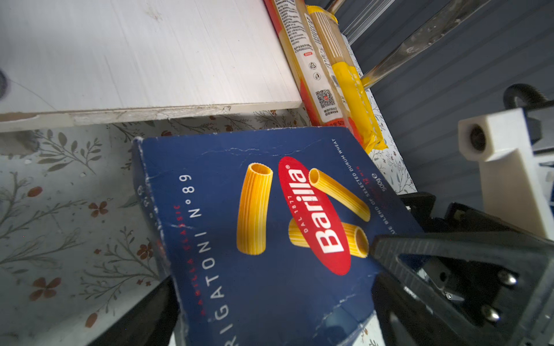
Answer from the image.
- fingertip-to-wide rigatoni box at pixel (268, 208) distance: 4.6 centimeters.
